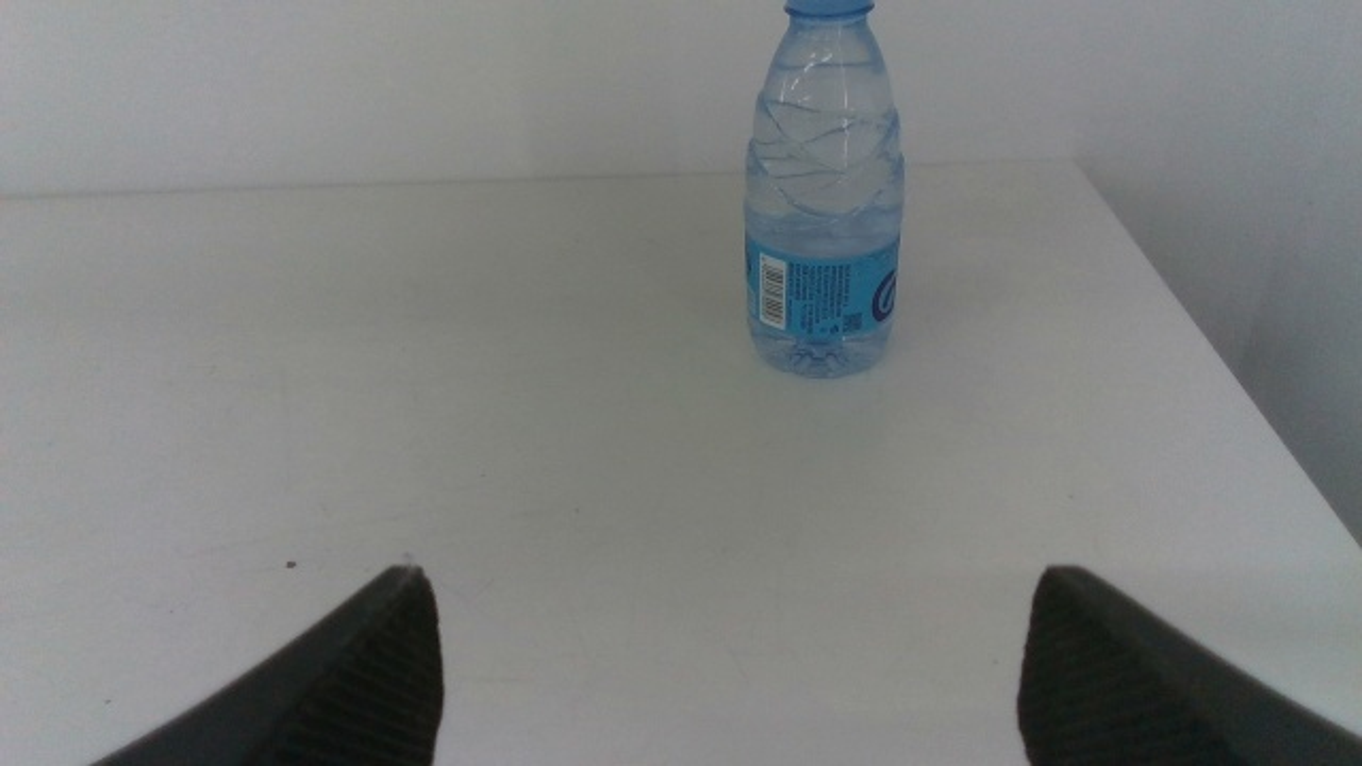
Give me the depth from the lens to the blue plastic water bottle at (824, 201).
Roughly 0.371 m.
